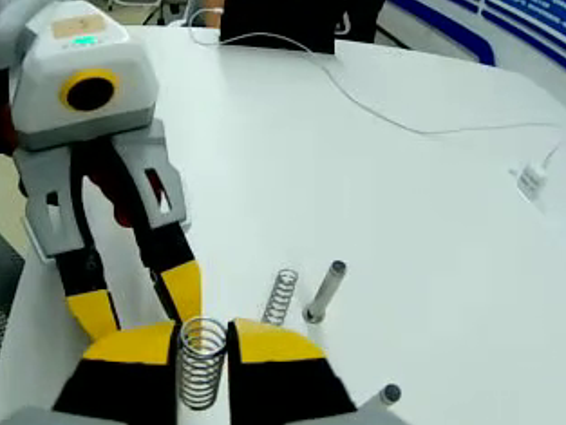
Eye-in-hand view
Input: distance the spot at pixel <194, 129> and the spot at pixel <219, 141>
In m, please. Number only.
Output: 0.038
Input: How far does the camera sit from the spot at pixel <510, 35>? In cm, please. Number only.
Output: 213.9
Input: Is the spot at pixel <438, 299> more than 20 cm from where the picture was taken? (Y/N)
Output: Y
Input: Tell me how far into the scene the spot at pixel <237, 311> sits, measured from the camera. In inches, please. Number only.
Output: 10.6
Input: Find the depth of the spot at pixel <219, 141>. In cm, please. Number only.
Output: 41.6
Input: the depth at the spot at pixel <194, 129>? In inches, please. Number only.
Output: 16.8
